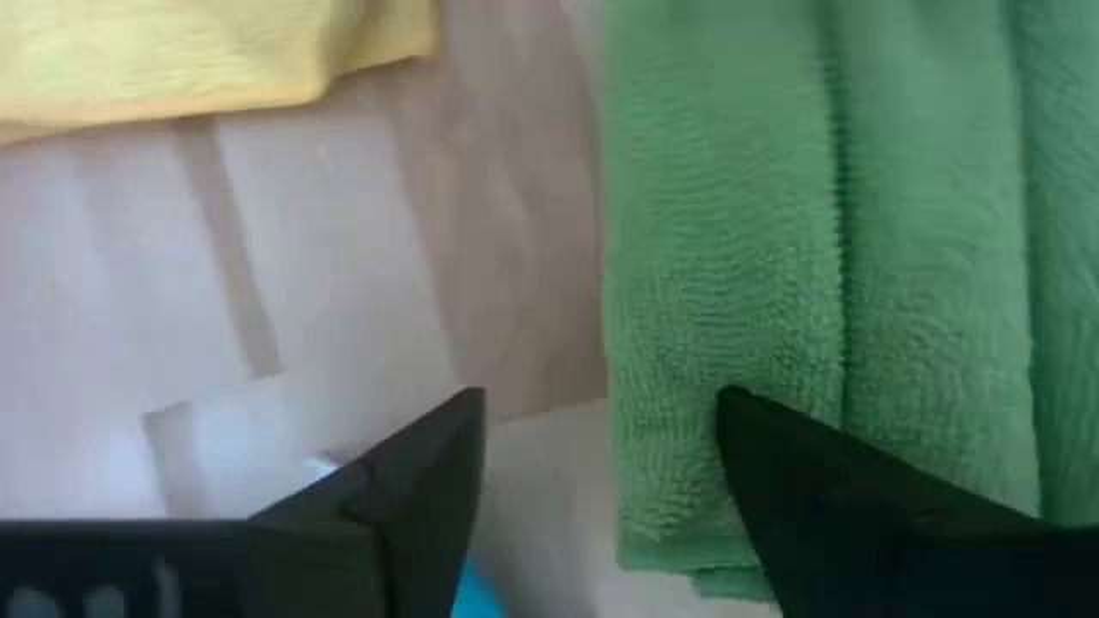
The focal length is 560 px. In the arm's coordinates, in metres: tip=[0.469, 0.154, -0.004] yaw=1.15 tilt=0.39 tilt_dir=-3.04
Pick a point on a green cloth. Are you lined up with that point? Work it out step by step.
Green cloth: at (852, 138)
Where the gripper would land: (604, 403)
Error right in the picture ≈ 0.046 m
Error up in the picture ≈ 0.050 m
Picture right, in the arm's axes = (cos(yaw), sin(yaw)) = (cos(1.15), sin(1.15)) = (0.408, 0.913)
Picture up, in the arm's axes = (-sin(yaw), cos(yaw)) = (-0.913, 0.408)
Move = error right × picture right + error up × picture up = 0.046 × (0.408, 0.913) + 0.050 × (-0.913, 0.408) = (-0.027, 0.062) m
Target = tip + move = (0.469, 0.154) + (-0.027, 0.062) = (0.442, 0.216) m
Distance to move = √((-0.027)² + 0.062²) = 0.068 m
Lined up (within 0.02 m)? 0.068 ≥ 0.02, so no
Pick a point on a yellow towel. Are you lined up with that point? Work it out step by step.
Yellow towel: at (109, 60)
Where the gripper would land: (604, 403)
Error right in the picture ≈ -0.119 m
Error up in the picture ≈ 0.078 m
Picture right, in the arm's axes = (cos(yaw), sin(yaw)) = (cos(1.15), sin(1.15)) = (0.408, 0.913)
Picture up, in the arm's axes = (-sin(yaw), cos(yaw)) = (-0.913, 0.408)
Move = error right × picture right + error up × picture up = -0.119 × (0.408, 0.913) + 0.078 × (-0.913, 0.408) = (-0.120, -0.077) m
Target = tip + move = (0.469, 0.154) + (-0.120, -0.077) = (0.349, 0.077) m
Distance to move = √((-0.120)² + (-0.077)²) = 0.143 m
Lined up (within 0.02 m)? 0.143 ≥ 0.02, so no
